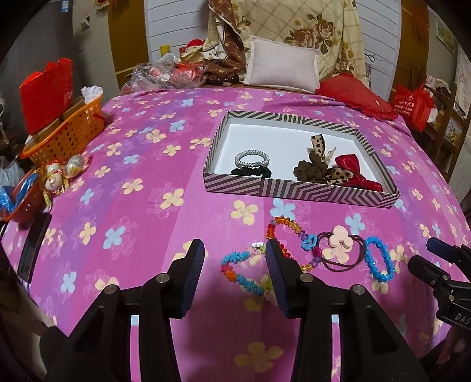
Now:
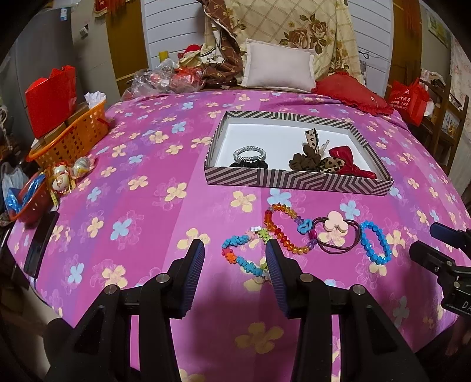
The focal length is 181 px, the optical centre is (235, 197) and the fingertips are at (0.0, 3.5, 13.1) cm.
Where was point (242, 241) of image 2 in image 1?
[242, 258]
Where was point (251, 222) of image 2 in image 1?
[253, 237]
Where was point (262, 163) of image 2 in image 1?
[265, 170]
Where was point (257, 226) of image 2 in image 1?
[259, 242]
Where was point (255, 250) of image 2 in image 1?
[256, 267]
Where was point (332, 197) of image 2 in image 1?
[337, 210]
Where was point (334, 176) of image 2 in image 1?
[342, 188]
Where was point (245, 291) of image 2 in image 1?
[246, 310]
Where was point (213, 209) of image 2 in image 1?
[212, 220]
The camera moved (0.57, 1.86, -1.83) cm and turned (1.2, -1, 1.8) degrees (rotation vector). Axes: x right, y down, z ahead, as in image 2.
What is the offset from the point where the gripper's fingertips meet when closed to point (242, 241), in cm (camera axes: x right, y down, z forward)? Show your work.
Same point in image 1: (242, 258)
Lens distortion: small
Corrected for the turn = (242, 258) rotated by (-1.2, 1, -1.8) degrees = (247, 262)
Parallax in y = 262 - 241 = 21 px
Pixels from centre = 262 - 197 = 65 px
Depth = (focal length * move down - pixels from centre * move ahead) / parallax = (181 * 1.86 - 65 * (-1.83)) / 21 = (336.66 - (-118.95)) / 21 = 455.61 / 21 = 21.7 cm
Right of the camera = (x - centre x) * depth / focal length = (242 - 235) * 21.7 / 181 = 0.8 cm
Down from the camera = (y - centre y) * depth / focal length = (241 - 197) * 21.7 / 181 = 5.3 cm
From the fingertips = (right, down, depth) - fingertips = (0.8, 5.3, 21.7) - (0.0, 3.5, 13.1) = (0.8, 1.8, 8.6) cm
If I closed now, would that point be between the fingertips? no
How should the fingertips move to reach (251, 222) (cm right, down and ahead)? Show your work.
Same point in image 1: (253, 237)
Lens distortion: small
Corrected for the turn = (253, 237) rotated by (-1.2, 1, -1.8) degrees = (258, 240)
Parallax in y = 240 - 222 = 18 px
Pixels from centre = 240 - 197 = 43 px
Depth = (focal length * move down - pixels from centre * move ahead) / parallax = (181 * 1.86 - 43 * (-1.83)) / 18 = (336.66 - (-78.69)) / 18 = 415.35 / 18 = 23.1 cm
Right of the camera = (x - centre x) * depth / focal length = (251 - 235) * 23.1 / 181 = 2.0 cm
Down from the camera = (y - centre y) * depth / focal length = (222 - 197) * 23.1 / 181 = 3.2 cm
From the fingertips = (right, down, depth) - fingertips = (2.0, 3.2, 23.1) - (0.0, 3.5, 13.1) = (2.0, -0.3, 10.0) cm
If I closed now, would that point be between the fingertips? no
